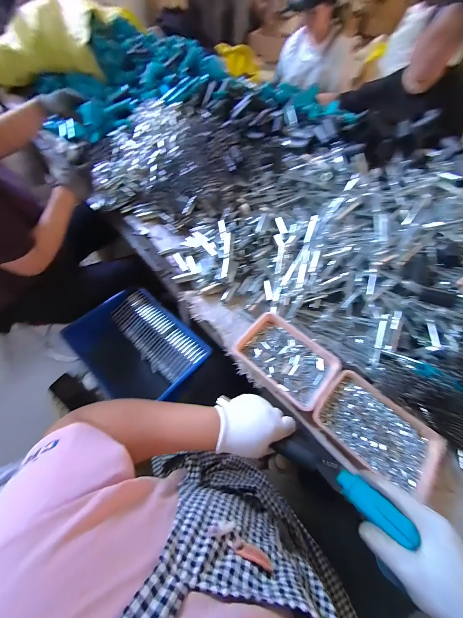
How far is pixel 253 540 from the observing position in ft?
0.876

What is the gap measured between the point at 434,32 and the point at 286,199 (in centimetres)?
119.0

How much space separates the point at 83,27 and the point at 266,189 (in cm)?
103.9

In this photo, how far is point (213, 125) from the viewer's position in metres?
0.758

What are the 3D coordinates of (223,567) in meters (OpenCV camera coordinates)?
(-0.007, 0.233, 0.212)

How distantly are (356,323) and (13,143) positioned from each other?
3.838ft

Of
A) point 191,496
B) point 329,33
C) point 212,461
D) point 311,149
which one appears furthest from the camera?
point 329,33

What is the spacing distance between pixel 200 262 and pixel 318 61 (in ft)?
5.375

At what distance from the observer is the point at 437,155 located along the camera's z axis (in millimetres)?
574

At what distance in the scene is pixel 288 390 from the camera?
1.598 ft

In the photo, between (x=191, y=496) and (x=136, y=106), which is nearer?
(x=191, y=496)

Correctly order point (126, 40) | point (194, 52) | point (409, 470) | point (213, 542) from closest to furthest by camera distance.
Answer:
point (213, 542) < point (409, 470) < point (194, 52) < point (126, 40)

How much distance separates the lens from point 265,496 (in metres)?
0.449

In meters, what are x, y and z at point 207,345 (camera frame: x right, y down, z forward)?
(-0.074, 0.111, 0.721)

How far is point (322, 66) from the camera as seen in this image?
4.420 ft

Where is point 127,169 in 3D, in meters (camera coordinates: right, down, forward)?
(-0.366, -0.489, 0.825)

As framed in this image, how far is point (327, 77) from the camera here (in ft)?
4.404

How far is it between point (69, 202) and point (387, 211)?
0.846 m

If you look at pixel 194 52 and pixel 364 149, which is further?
pixel 194 52

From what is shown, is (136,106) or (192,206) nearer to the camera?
(192,206)

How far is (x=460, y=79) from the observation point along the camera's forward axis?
41.55 inches

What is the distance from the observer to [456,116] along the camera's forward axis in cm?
110.3

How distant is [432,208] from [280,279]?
0.381m
